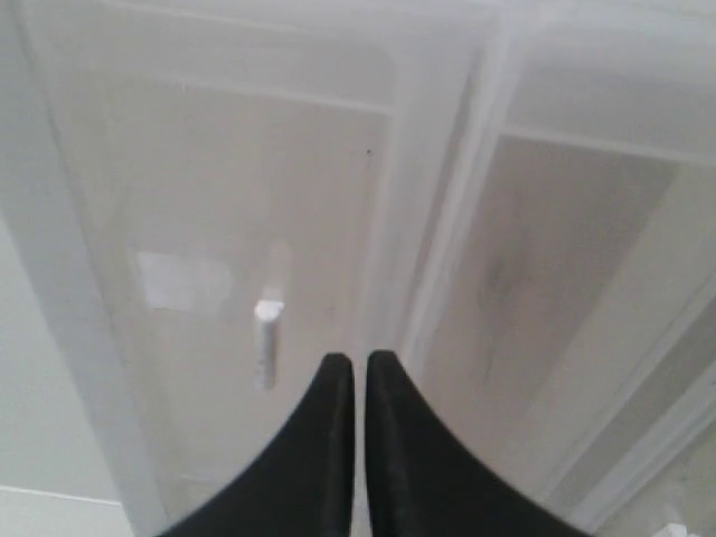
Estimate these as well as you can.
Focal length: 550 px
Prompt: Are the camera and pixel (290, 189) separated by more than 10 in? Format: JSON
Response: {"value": false}

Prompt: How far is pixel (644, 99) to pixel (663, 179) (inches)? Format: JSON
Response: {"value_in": 0.9}

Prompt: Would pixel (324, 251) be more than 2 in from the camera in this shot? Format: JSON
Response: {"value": true}

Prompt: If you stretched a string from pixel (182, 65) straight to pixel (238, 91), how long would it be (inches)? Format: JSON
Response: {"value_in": 0.4}

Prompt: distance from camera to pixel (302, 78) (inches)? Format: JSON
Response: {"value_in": 4.1}

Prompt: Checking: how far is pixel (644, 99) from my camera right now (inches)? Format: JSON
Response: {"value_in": 4.2}

